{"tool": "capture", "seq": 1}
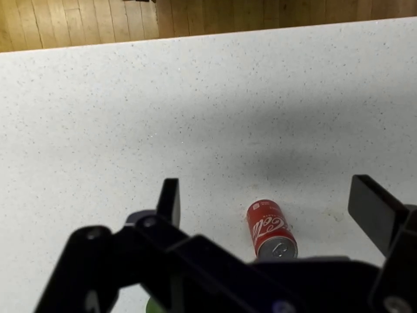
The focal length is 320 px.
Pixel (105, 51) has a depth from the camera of 43.2cm.
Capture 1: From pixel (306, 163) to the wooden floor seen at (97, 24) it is 116.8cm.
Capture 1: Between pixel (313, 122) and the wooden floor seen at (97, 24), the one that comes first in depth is pixel (313, 122).
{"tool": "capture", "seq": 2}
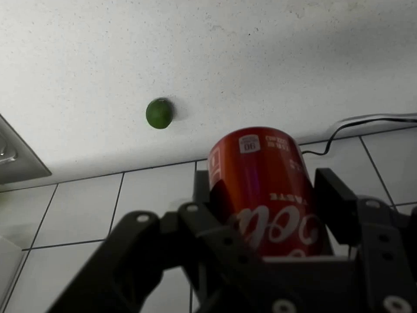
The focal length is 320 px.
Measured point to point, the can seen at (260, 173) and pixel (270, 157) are 1.2cm apart.
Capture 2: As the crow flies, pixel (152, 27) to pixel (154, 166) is 38.3cm.
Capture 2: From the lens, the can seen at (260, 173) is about 14.8cm away.
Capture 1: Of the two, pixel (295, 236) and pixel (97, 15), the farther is pixel (97, 15).
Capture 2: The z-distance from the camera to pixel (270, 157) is 15.5cm.
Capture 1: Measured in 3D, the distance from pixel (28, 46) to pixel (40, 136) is 109.8cm.
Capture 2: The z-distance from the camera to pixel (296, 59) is 61.9cm.
